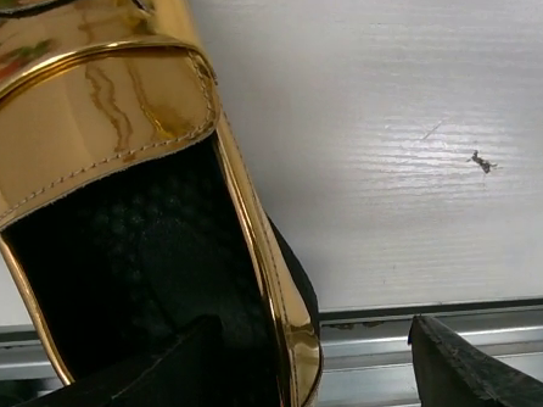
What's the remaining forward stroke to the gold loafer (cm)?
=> 2.4 cm
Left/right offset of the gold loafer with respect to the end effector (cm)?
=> Left by 5.4 cm
